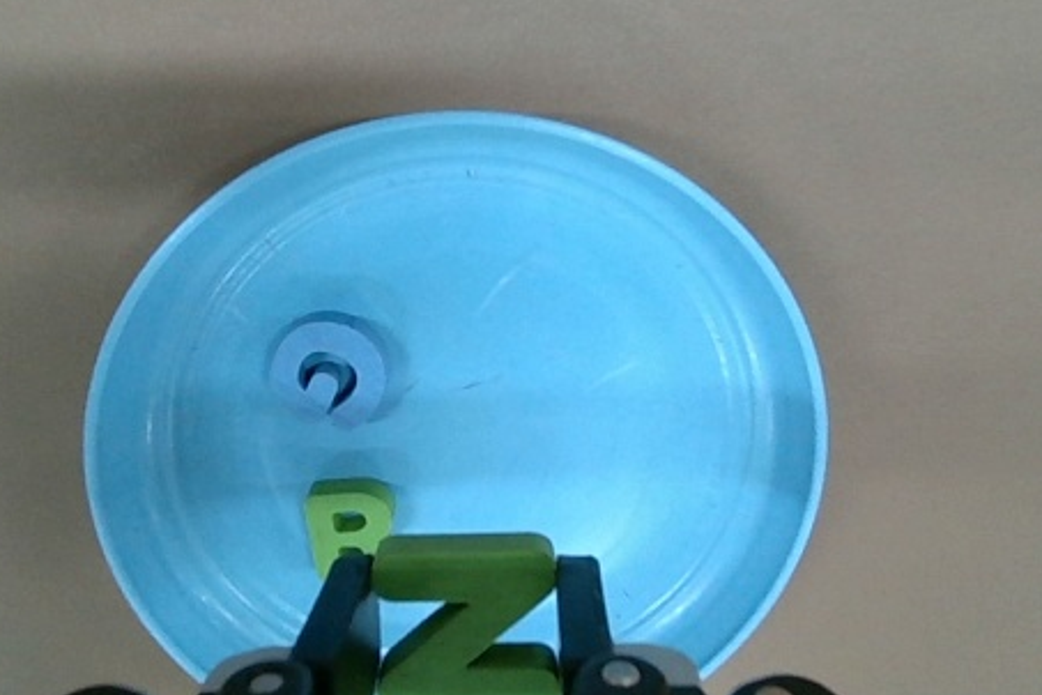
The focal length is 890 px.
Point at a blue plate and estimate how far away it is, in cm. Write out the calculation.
Position in the image: (606, 383)
Edge pixels: (90, 397), (821, 391)
Size in pixels = √((821 - 90)² + (397 - 391)²) = 731 px
Physical size ≈ 18.8 cm
Depth = focal length × physical size / size in pixels = 890 × 18.8 / 731 = 22.9 cm
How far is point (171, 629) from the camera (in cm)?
24.6
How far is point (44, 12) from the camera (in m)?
0.216
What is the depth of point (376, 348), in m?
0.239
